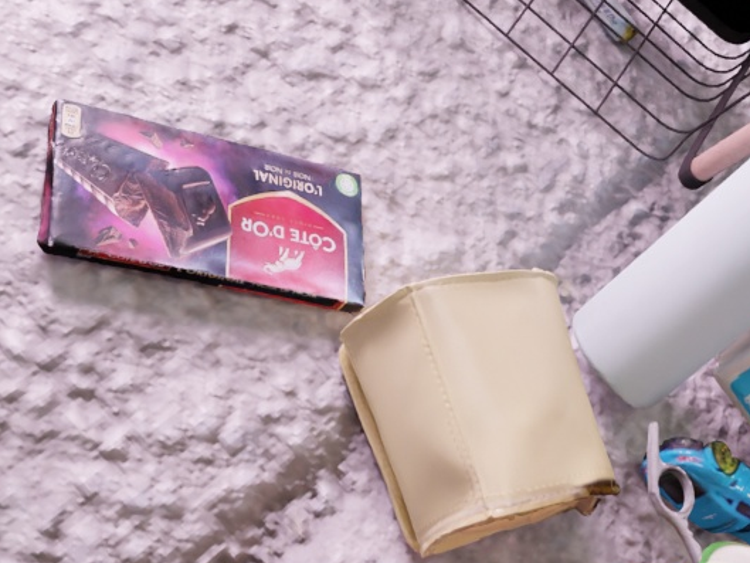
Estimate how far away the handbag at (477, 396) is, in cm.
61.0
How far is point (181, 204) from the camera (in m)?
0.59
